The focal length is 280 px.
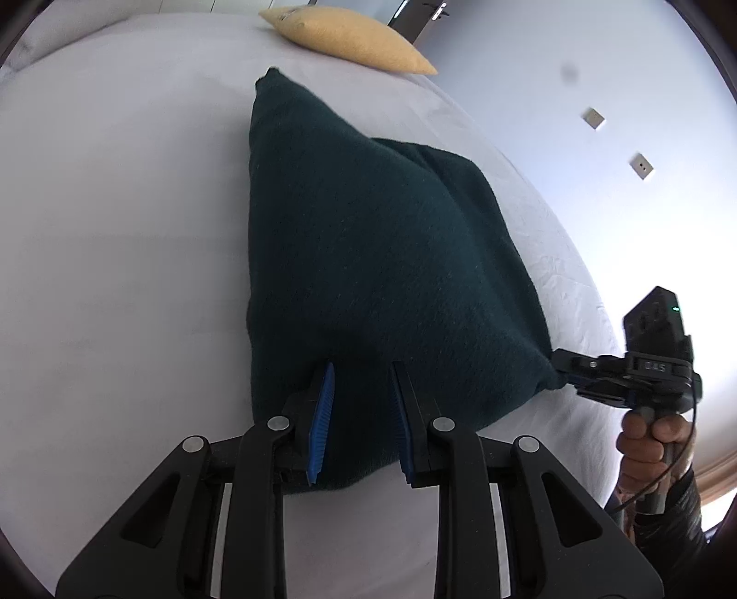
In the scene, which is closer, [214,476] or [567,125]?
[214,476]

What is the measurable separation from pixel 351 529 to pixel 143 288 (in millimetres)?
206

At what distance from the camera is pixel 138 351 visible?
133mm

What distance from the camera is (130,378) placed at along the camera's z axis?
4.84 inches

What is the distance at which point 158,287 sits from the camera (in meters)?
0.158

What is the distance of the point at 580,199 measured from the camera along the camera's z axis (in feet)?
3.594

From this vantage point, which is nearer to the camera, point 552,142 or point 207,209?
point 207,209

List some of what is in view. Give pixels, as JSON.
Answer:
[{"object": "white bed sheet", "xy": [115, 208]}, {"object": "yellow pillow", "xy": [345, 36]}, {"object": "dark green garment", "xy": [369, 257]}]

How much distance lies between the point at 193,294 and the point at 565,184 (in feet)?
5.505

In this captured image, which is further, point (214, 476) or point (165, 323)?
point (165, 323)

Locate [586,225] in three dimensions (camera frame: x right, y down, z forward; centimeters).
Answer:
(120.3, -38.4, 110.6)

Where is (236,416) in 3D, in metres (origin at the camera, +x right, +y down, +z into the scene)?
(-0.070, 0.068, 0.145)

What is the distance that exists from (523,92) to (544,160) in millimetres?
451

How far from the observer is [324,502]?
142 mm

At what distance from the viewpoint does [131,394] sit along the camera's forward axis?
0.119 m

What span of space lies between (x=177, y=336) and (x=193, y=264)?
0.057 meters

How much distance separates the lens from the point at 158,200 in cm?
18.8

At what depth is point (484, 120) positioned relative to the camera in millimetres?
1403
